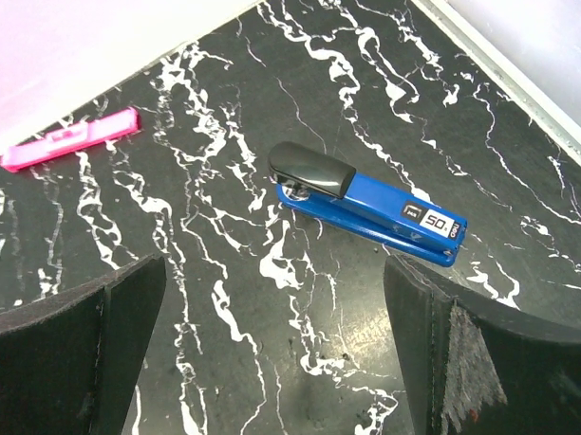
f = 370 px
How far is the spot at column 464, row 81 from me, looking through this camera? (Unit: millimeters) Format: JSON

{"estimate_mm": 320}

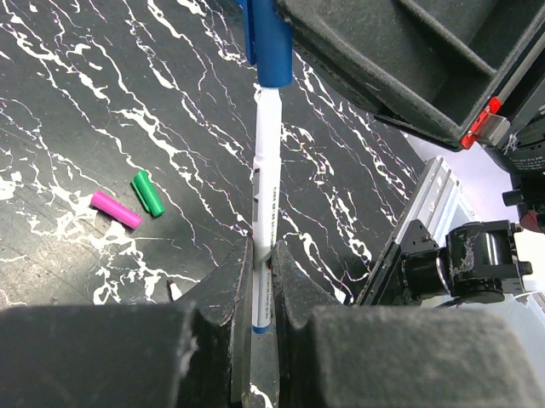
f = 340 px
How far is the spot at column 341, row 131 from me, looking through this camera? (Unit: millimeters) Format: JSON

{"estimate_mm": 498}

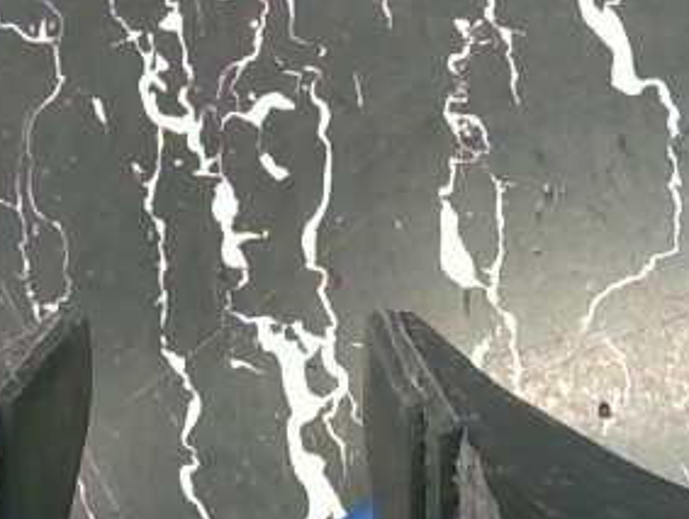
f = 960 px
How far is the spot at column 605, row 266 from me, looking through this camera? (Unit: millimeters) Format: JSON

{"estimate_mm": 271}

